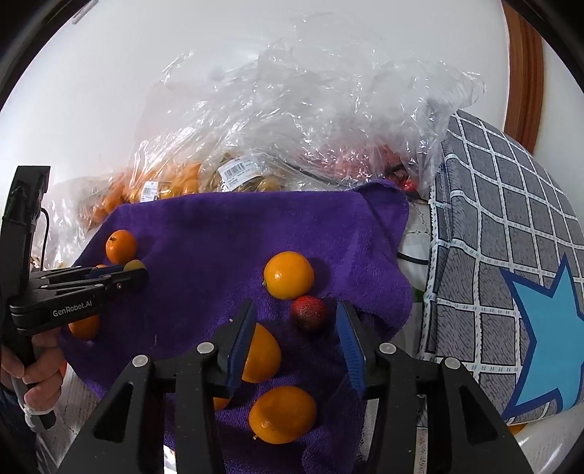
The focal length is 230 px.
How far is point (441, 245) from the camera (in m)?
0.14
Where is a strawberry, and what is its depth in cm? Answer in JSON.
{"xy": [309, 312], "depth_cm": 13.3}
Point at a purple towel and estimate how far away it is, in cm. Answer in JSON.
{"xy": [218, 233], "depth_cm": 21.7}
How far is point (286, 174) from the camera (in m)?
0.22
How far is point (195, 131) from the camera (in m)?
0.27
